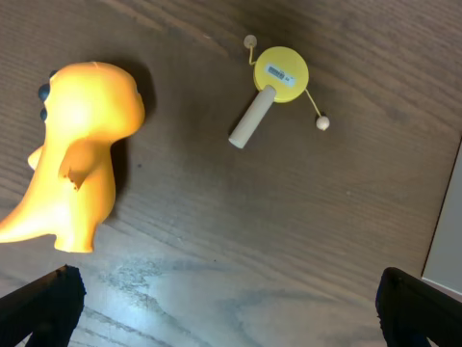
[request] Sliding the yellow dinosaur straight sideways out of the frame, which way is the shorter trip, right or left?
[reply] left
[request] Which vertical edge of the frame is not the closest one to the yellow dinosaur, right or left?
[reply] right
